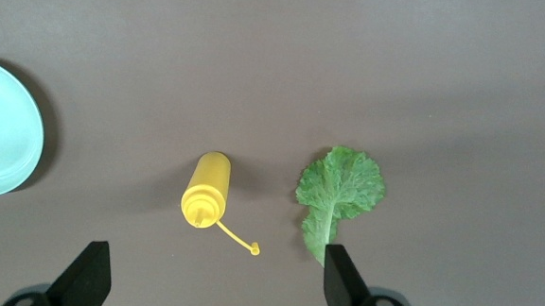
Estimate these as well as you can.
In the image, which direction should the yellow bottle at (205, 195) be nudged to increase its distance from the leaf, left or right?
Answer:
Left
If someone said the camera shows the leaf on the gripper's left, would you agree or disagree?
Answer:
Disagree
